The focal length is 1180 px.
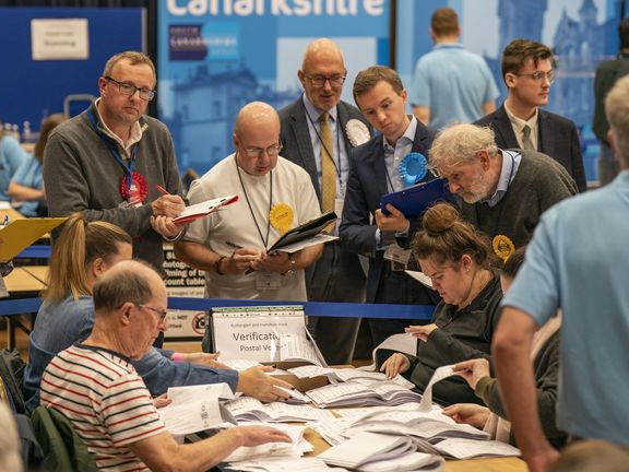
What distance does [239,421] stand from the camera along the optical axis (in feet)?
12.1

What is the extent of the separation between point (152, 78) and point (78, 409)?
208 cm

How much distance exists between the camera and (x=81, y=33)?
10.0 metres

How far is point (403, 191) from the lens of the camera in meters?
4.73

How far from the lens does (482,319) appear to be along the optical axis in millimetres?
4086

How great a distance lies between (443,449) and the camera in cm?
336

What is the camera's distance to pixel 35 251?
6649 millimetres

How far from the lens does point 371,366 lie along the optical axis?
14.7 feet

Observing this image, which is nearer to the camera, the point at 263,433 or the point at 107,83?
the point at 263,433

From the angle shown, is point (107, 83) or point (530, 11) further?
point (530, 11)

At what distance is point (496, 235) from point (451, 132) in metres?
0.44

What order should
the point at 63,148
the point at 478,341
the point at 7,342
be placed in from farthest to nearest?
the point at 7,342 → the point at 63,148 → the point at 478,341

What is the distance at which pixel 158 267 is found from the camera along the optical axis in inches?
200

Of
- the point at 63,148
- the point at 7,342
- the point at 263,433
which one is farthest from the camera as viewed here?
the point at 7,342

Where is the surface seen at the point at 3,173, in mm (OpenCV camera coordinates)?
(-2470, -499, 9326)

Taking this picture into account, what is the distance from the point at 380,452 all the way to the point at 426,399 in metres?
0.51

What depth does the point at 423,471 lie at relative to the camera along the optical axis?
3186 mm

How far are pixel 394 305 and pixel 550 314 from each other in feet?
8.06

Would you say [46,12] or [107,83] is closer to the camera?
[107,83]

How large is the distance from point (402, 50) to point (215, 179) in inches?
216

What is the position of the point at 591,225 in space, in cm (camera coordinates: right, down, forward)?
(57, -2, 244)

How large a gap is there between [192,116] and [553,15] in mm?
3274

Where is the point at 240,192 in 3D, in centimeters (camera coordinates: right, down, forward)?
(-31, -18, 501)
